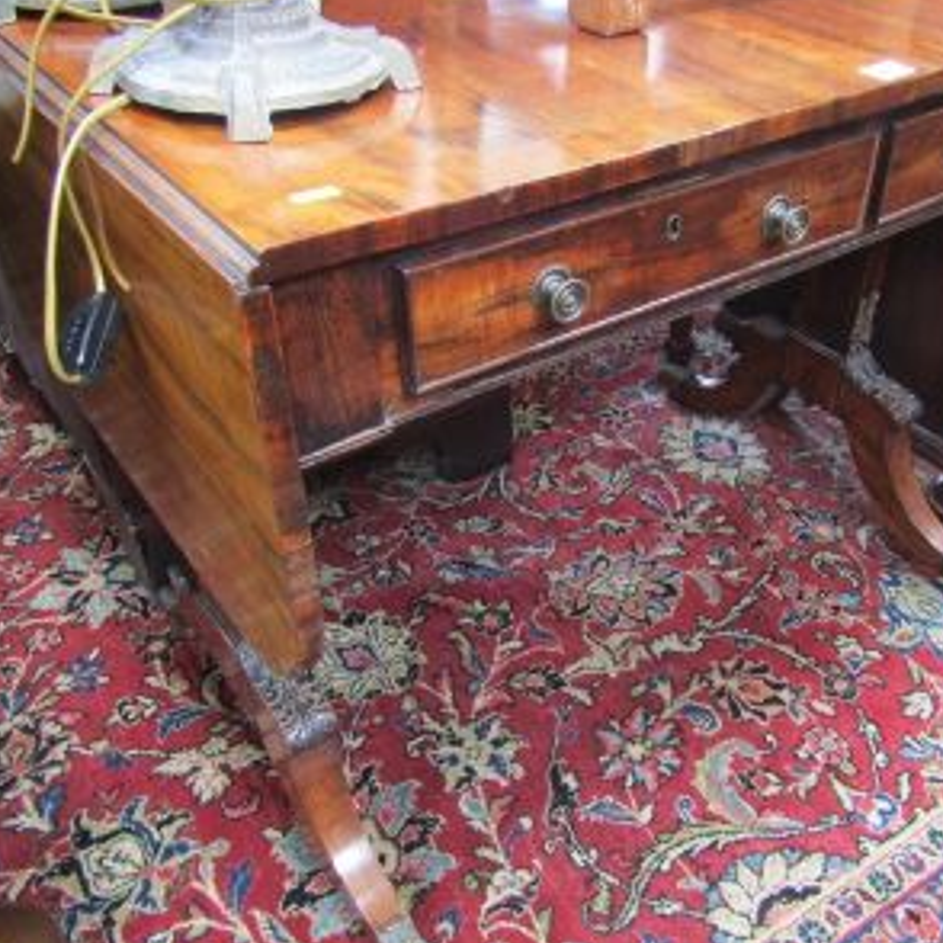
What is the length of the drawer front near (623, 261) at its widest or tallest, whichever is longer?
14.1 inches
